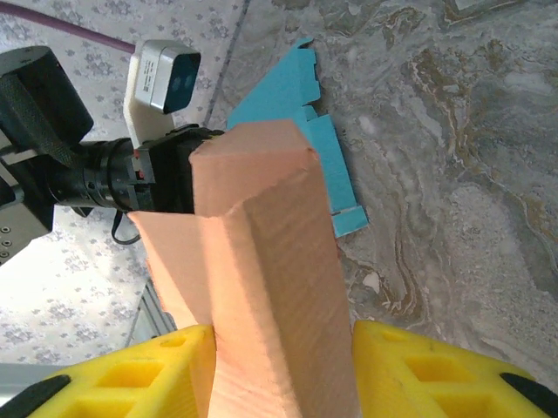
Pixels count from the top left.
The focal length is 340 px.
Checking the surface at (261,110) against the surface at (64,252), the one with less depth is the surface at (261,110).
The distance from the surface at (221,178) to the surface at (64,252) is 75.3 cm.
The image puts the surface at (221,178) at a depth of 9.5 cm.
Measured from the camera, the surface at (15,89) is 21.5 cm away.
